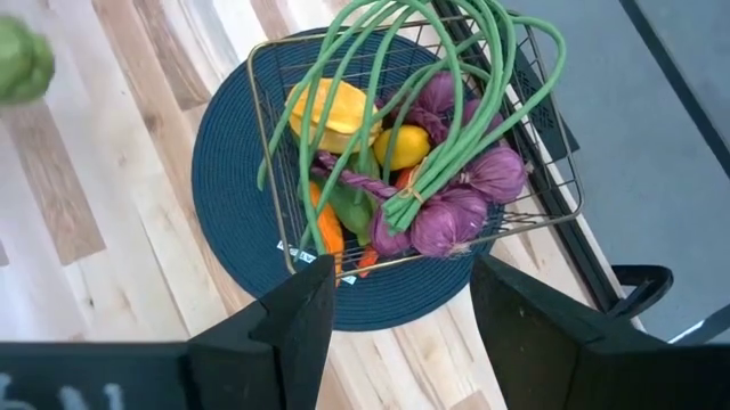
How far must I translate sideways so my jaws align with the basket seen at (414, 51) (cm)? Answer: Estimate: 5 centimeters right.
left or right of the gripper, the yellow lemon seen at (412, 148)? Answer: Right, no doubt.
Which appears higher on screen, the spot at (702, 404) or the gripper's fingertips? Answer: The gripper's fingertips are higher in the picture.
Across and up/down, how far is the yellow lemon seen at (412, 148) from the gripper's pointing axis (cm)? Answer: Move the gripper 4 centimeters right and 3 centimeters down.
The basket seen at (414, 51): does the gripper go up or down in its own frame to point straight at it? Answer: To aim directly at the basket seen at (414, 51), the end effector must shift, in its own frame, up.
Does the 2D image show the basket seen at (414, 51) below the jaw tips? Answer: No.
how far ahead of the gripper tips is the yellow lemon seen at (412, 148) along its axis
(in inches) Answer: 12 inches ahead.
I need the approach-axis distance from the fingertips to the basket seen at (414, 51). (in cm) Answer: The basket seen at (414, 51): 43 centimeters.
